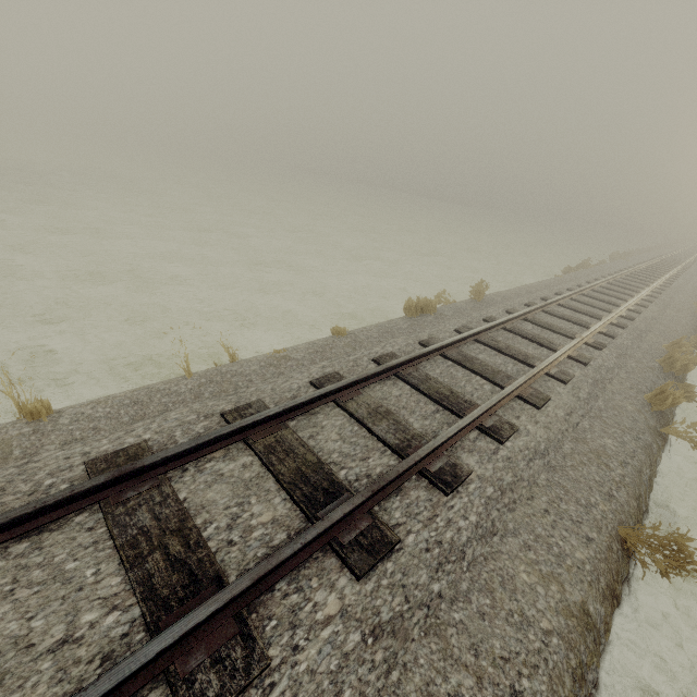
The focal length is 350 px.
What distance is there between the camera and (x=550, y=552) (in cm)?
363

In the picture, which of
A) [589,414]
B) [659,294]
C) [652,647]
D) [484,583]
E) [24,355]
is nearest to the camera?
[484,583]

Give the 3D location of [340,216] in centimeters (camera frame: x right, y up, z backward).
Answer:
(-68, 1104, -2908)

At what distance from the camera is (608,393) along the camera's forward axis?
6.94 metres

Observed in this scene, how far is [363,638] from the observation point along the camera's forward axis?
103 inches

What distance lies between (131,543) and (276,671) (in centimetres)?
149

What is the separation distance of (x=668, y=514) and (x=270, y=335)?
27.7 ft

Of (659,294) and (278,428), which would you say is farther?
(659,294)

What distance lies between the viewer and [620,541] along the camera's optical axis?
412 centimetres

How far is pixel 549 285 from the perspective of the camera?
1449 centimetres

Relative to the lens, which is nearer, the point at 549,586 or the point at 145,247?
the point at 549,586

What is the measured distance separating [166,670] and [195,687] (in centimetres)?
22

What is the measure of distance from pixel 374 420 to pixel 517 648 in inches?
102

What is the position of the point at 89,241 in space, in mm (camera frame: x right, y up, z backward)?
(-9579, 3973, -12906)

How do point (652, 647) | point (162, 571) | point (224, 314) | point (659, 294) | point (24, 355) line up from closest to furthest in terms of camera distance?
1. point (162, 571)
2. point (652, 647)
3. point (24, 355)
4. point (224, 314)
5. point (659, 294)

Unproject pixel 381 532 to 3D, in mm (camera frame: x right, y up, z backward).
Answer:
(314, -1736, -3297)

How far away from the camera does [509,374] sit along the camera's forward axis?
668 cm

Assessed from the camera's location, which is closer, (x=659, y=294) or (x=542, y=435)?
(x=542, y=435)

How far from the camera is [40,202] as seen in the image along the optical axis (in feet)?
52.5

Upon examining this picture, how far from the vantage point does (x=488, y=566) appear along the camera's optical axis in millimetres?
3383

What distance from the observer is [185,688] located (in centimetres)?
216

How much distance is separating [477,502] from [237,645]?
268 cm
